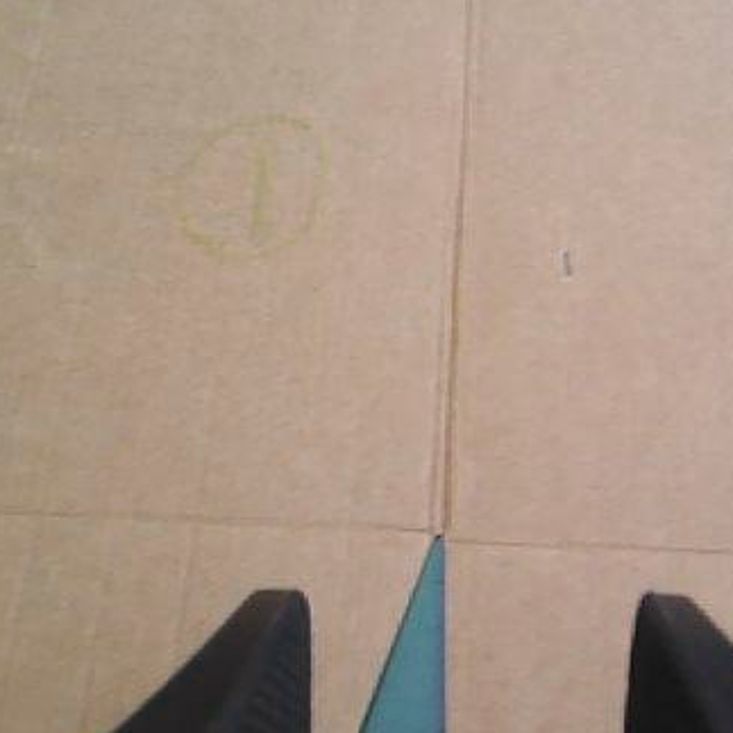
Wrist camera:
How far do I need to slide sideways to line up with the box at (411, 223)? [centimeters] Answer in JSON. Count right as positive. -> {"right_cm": -1.6}
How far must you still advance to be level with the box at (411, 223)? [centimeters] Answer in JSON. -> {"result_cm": 23.8}
